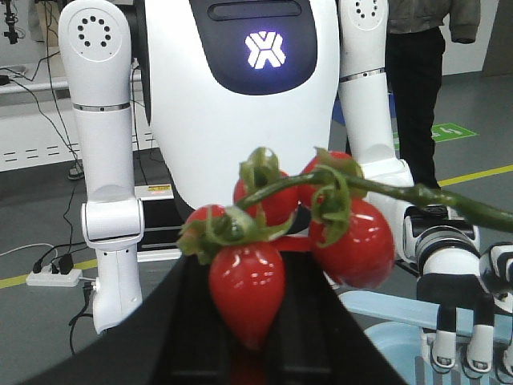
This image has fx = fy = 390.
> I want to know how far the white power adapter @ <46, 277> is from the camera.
177.8cm.
